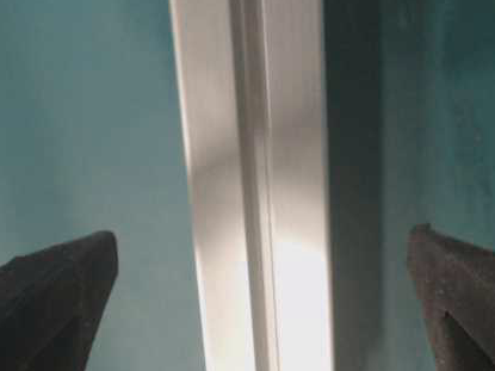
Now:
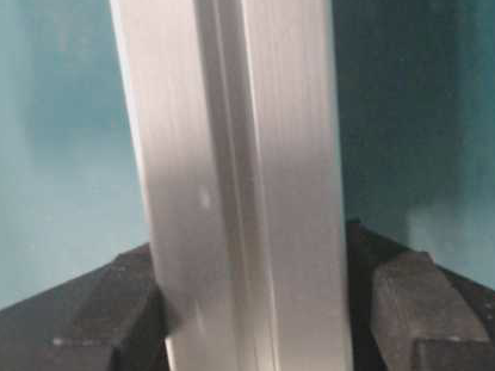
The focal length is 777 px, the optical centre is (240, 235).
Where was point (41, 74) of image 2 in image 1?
[95, 67]
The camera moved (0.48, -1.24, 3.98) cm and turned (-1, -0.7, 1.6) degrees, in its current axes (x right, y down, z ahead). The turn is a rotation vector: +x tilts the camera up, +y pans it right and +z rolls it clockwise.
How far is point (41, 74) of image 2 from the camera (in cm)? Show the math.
In image 1: (95, 67)
Lens distortion: small
Corrected for the turn = (95, 67) rotated by (1, 0.7, -1.6) degrees = (99, 57)
Parallax in x = 99 − 41 = 58 px
Pixels from centre = 99 − 240 = -141 px
Depth = (focal length × move right − pixels from centre × move ahead) ÷ parallax = (777 × 0.48 − (-141) × 3.98) ÷ 58 = (372.96 − (-561.18)) ÷ 58 = 934.14 ÷ 58 = 16.1 cm
